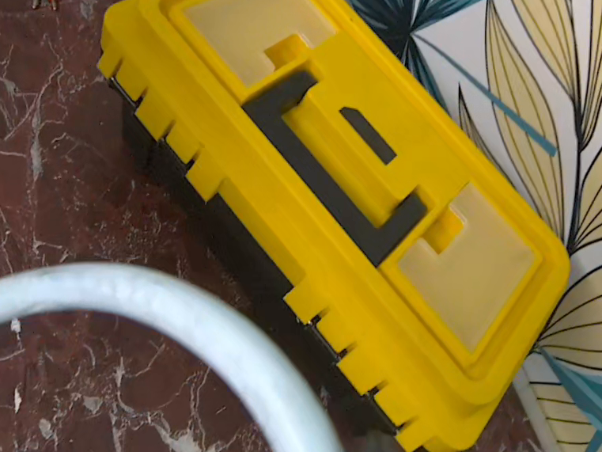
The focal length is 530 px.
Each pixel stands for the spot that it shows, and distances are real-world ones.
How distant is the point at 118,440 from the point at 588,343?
0.412 m

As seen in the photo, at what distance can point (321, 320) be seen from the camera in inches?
13.68

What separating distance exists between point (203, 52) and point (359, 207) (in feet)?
0.466

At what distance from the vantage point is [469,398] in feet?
1.046

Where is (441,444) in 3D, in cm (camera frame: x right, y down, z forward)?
(8.7, 12.2, 33.6)

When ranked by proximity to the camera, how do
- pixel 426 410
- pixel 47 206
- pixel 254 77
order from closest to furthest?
pixel 426 410, pixel 254 77, pixel 47 206

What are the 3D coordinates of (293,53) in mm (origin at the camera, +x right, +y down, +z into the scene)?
(-5, -118, 375)

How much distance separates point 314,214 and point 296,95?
84mm

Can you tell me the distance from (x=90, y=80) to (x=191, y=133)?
21.8 cm

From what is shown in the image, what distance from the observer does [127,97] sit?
1.205 ft

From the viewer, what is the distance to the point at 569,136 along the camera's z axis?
0.456 meters

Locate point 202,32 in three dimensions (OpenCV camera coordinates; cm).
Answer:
(-6.6, -12.2, 35.2)

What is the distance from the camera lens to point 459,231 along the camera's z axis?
36.4 centimetres

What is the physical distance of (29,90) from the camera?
1.602ft

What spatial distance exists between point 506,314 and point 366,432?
6.45 inches

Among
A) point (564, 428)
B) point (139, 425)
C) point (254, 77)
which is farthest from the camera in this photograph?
point (564, 428)

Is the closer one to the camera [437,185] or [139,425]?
[437,185]

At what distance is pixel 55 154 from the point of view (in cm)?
47.7

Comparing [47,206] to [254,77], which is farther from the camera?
[47,206]

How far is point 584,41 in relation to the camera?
421 millimetres

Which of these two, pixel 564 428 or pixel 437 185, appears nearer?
pixel 437 185

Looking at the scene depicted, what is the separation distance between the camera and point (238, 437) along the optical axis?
0.448 meters

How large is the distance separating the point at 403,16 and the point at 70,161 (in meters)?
0.391
